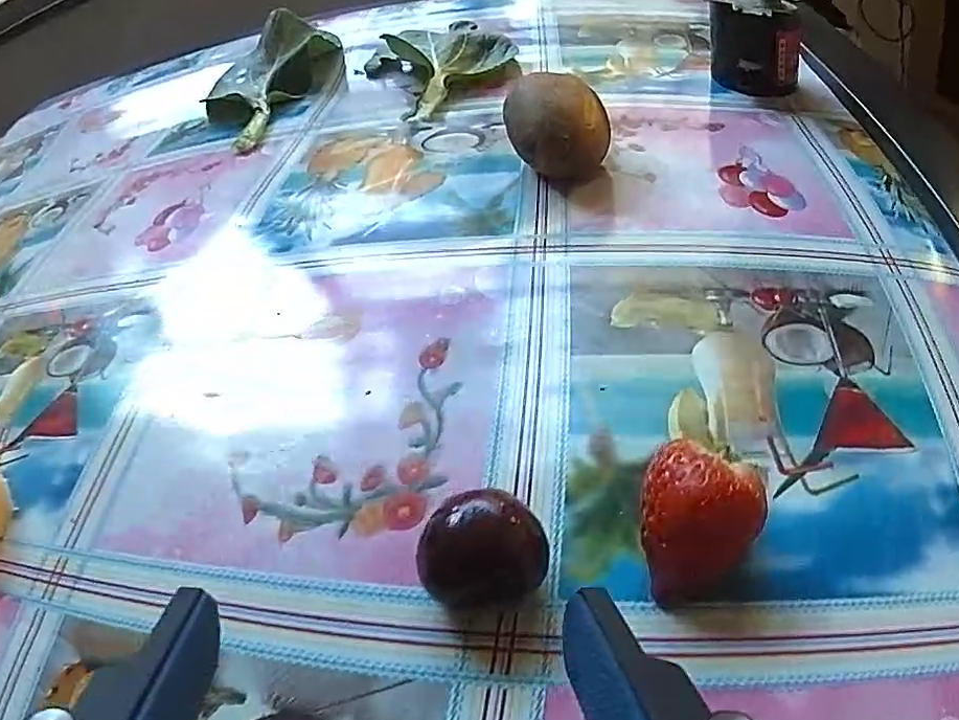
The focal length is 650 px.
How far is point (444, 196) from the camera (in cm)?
26.9
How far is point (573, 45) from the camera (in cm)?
35.7
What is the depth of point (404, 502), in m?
0.175
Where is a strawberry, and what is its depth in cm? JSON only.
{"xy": [701, 517], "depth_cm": 12.5}
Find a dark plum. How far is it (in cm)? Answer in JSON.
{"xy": [482, 548], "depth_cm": 13.8}
